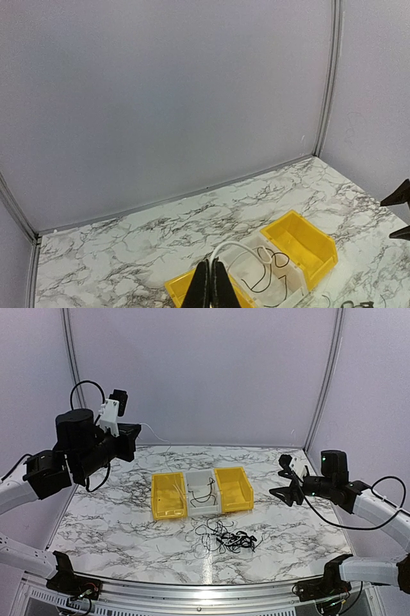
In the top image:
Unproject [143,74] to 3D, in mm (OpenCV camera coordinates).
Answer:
(-163, -207, 490)

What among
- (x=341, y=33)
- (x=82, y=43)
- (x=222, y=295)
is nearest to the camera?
(x=222, y=295)

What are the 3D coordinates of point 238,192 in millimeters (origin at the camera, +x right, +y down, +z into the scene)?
(96, 114, 708)

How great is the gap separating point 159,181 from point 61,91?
387mm

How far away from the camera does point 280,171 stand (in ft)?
2.624

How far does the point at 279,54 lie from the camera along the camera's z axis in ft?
2.014

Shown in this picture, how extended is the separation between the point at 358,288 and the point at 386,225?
0.277 meters

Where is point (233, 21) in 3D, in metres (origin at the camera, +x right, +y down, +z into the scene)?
(0.067, -0.373, 0.508)

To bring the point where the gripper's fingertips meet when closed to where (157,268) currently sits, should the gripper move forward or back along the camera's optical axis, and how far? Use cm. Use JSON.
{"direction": "forward", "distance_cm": 37.8}

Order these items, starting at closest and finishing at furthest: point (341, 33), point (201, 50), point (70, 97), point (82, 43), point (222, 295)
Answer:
1. point (222, 295)
2. point (82, 43)
3. point (70, 97)
4. point (201, 50)
5. point (341, 33)

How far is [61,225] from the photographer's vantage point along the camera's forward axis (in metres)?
0.570

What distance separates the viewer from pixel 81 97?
1.481ft

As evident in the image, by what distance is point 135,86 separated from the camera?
49.7cm

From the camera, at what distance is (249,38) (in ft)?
1.804

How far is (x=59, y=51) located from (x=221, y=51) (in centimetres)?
41.8

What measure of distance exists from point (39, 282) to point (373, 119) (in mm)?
1178

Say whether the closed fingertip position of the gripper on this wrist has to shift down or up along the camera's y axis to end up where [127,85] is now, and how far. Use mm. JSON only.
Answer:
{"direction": "up", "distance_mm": 232}

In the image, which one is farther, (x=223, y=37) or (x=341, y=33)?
(x=341, y=33)

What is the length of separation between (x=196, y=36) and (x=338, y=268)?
2.270 ft

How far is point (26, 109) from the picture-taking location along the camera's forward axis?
0.395 m

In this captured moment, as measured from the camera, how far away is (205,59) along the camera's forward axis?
1.753ft

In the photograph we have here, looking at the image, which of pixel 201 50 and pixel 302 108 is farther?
pixel 302 108

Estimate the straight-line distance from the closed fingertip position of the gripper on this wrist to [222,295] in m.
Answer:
0.030

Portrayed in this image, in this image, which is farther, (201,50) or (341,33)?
(341,33)

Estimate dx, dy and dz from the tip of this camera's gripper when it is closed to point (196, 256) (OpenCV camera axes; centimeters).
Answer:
(-3.3, 19.2, 40.9)

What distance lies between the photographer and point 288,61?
64.0cm

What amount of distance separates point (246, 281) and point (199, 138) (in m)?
0.416
